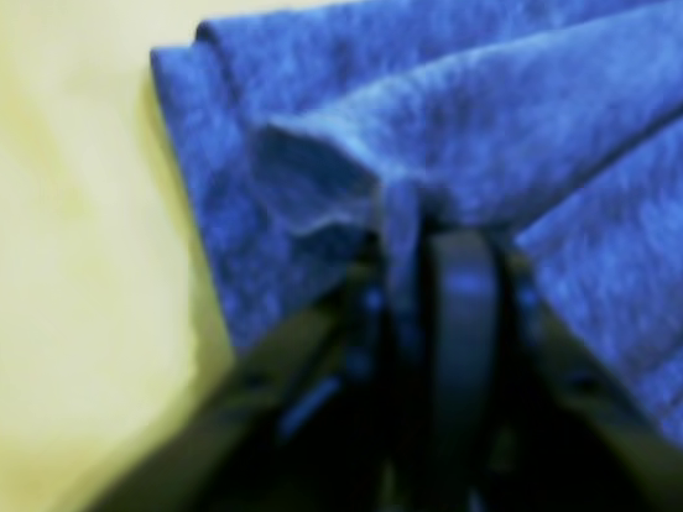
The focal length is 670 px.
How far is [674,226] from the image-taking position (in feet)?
0.578

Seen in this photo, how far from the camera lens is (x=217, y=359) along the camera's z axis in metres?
0.149

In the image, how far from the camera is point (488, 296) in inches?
3.73

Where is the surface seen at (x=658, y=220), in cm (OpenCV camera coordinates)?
(8.7, -1.0, 17.5)

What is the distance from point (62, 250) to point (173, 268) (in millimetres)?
21

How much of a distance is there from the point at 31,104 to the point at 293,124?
50mm

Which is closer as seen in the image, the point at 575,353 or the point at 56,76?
the point at 575,353

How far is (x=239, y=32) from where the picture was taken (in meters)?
0.149

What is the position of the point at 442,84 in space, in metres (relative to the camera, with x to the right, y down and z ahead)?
(0.022, -0.037, 0.148)

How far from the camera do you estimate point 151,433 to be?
145 mm

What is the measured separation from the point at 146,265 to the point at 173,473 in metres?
0.080

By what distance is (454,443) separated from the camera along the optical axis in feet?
0.314

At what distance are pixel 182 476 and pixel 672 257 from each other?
0.148 m

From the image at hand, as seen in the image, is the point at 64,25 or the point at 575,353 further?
the point at 64,25

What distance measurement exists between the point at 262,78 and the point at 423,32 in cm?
4.4

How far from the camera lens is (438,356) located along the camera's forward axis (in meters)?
0.093

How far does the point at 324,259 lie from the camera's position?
142mm

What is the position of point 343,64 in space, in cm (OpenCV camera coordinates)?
(0.1, -4.2, 15.8)

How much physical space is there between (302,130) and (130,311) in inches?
2.02

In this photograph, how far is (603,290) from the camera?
161 mm

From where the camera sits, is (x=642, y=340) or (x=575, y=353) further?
(x=642, y=340)
